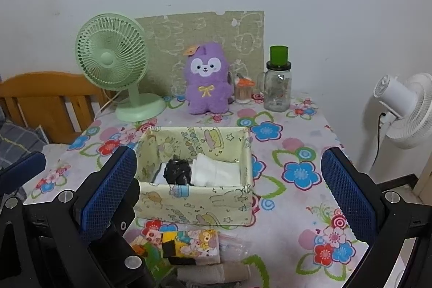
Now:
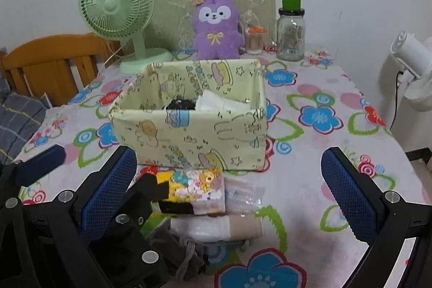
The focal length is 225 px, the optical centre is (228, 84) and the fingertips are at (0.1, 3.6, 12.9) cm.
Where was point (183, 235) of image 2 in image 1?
[188, 280]
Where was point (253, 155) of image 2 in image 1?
[242, 216]
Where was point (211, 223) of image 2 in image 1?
[209, 270]
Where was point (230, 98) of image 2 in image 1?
[221, 159]
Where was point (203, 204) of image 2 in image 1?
[203, 259]
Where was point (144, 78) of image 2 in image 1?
[144, 142]
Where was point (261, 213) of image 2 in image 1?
[248, 261]
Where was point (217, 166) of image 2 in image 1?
[212, 224]
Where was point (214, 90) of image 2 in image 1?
[207, 153]
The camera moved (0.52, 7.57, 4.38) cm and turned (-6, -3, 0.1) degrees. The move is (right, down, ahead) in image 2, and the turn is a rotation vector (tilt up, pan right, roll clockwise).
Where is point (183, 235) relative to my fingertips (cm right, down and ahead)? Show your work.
In image 1: (188, 280)
Lens distortion: too large to triangulate
Depth by eye ≈ 18.0 cm
Right of the camera ≈ -4.4 cm
Down from the camera ≈ 14.7 cm
Offset = (right, down, depth) - fingertips = (-4.4, 14.7, 18.0) - (0.1, 3.6, 12.9) = (-4.5, 11.1, 5.1) cm
Is that point where the fingertips would close? no
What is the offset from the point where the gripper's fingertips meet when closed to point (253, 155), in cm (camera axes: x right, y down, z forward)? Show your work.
In image 1: (242, 216)
Lens distortion: too large to triangulate
Depth by eye ≈ 26.1 cm
Right of the camera ≈ 3.1 cm
Down from the camera ≈ 8.6 cm
Offset = (right, down, depth) - fingertips = (3.1, 8.6, 26.1) - (0.1, 3.6, 12.9) = (3.0, 5.0, 13.2) cm
Is that point where the fingertips would close? no
